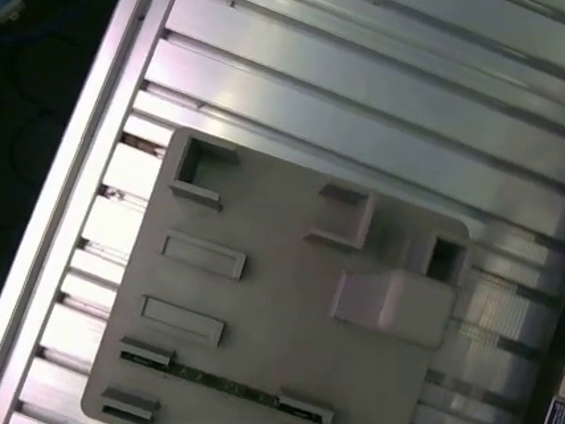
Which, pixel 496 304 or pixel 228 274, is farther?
pixel 496 304

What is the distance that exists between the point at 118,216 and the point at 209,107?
100mm

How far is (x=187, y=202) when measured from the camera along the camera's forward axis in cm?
35.7

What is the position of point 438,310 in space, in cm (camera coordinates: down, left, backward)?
(4.2, -6.6, -22.5)

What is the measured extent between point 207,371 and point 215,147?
0.488 ft

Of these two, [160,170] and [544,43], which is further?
[544,43]

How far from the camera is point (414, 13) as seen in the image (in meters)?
0.395

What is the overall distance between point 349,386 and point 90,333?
0.598 feet

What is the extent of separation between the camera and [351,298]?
31.5 centimetres

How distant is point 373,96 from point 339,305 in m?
0.151

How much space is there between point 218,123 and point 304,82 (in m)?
0.068

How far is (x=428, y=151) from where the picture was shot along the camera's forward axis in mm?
385

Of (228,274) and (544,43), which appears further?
(544,43)

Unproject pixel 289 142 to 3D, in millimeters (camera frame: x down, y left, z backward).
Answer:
(-49, -4, -376)

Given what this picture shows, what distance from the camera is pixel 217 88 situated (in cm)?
37.6

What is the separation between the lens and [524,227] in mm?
385

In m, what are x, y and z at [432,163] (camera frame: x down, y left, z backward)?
(-0.034, -0.106, -0.384)

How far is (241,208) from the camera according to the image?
36.0cm

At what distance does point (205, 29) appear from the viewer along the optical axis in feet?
1.244

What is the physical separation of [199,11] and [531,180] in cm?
26.8

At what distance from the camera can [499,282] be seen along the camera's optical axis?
0.379 metres
